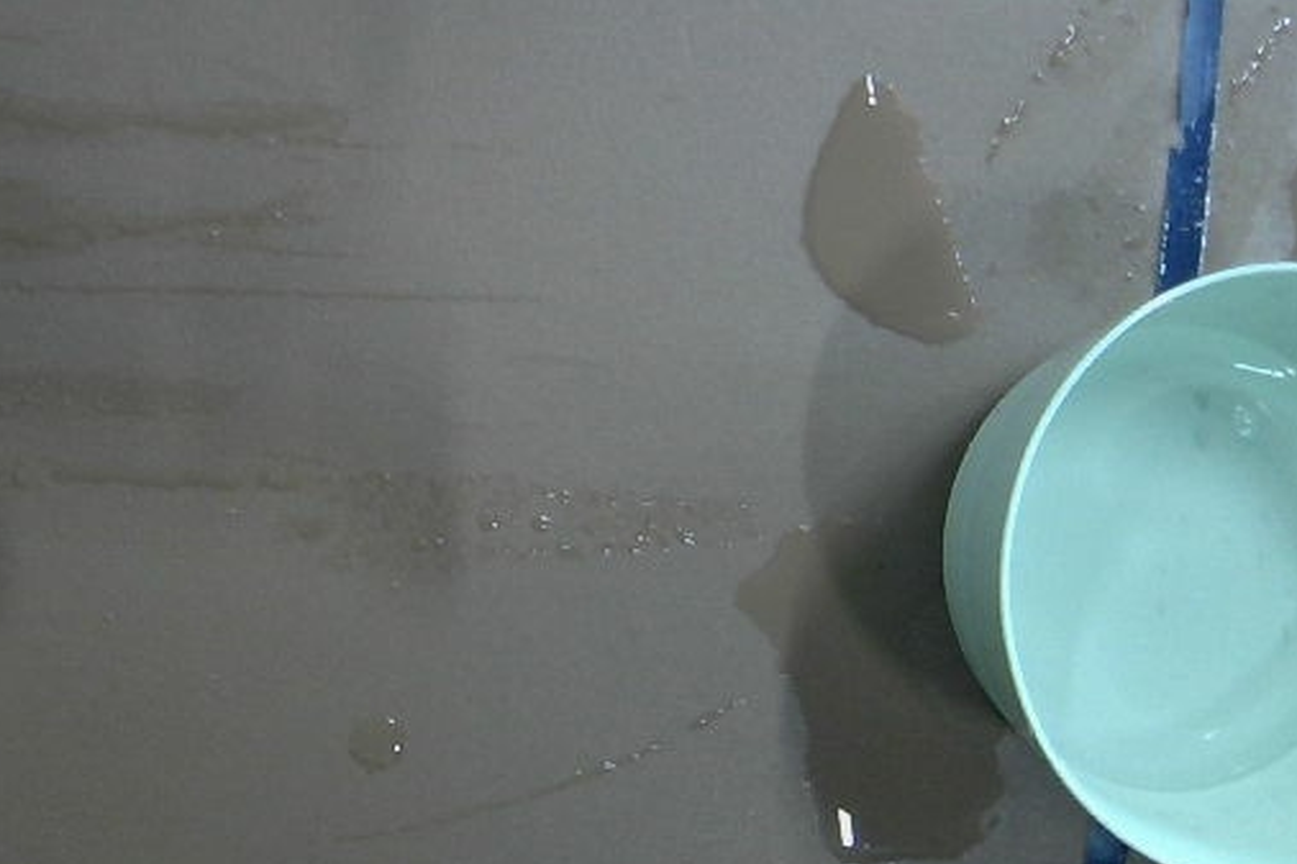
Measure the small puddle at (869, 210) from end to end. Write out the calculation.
True size ~ 5.1 cm
Edges: (838, 114), (909, 334)
Apparent size = sqrt((909 - 838)**2 + (334 - 114)**2) = 231 px
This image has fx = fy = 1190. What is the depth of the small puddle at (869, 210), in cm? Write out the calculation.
Depth = focal length * true size / apparent size = 1190 * 5.1 / 231 = 26.3 cm
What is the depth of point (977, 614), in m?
0.244
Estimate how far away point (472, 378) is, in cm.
25.4
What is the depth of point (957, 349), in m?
0.268
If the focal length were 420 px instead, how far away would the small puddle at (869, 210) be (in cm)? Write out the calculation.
Depth = focal length * true size / apparent size = 420 * 5.1 / 231 = 9.3 cm
